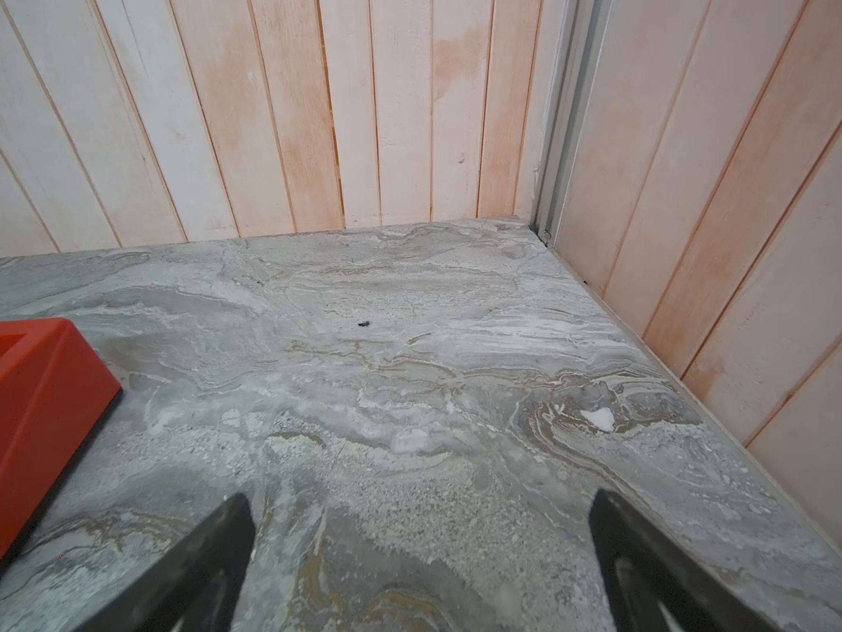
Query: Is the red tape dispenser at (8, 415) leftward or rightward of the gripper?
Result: left
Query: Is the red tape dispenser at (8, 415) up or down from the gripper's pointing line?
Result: down
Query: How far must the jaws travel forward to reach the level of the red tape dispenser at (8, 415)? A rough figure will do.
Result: 0.08 m
